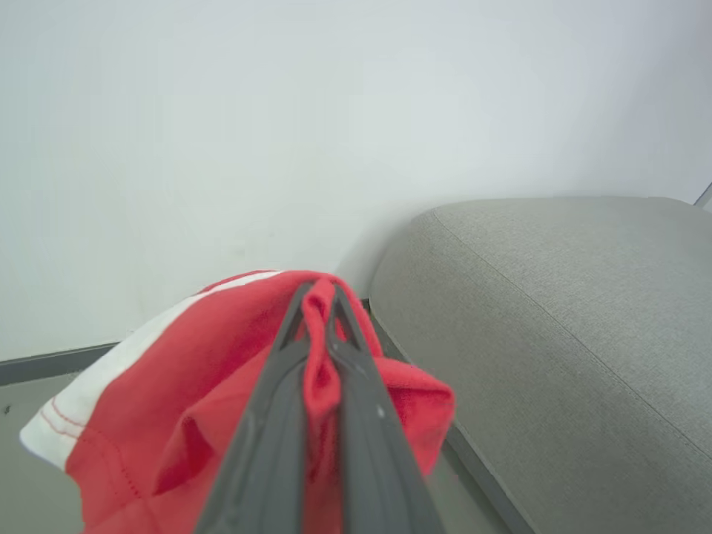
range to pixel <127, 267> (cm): 46.2
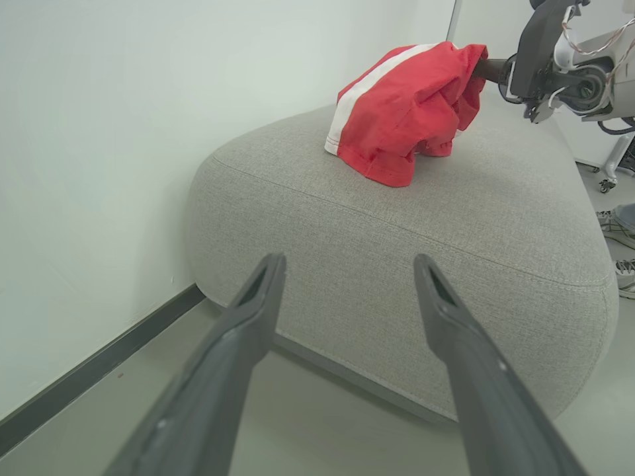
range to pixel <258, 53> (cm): 51.5
